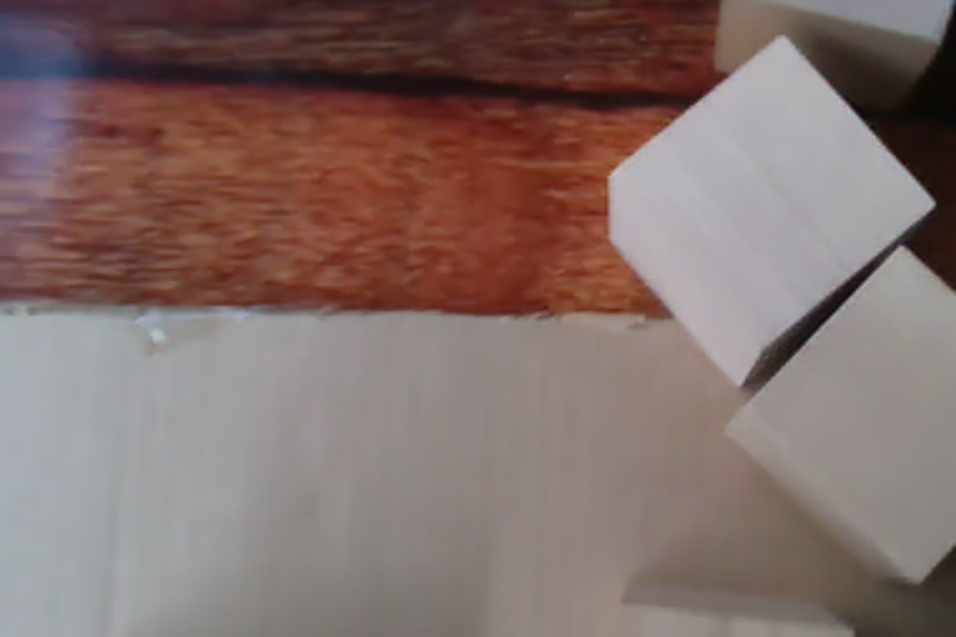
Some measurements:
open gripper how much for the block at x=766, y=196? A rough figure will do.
76 millimeters
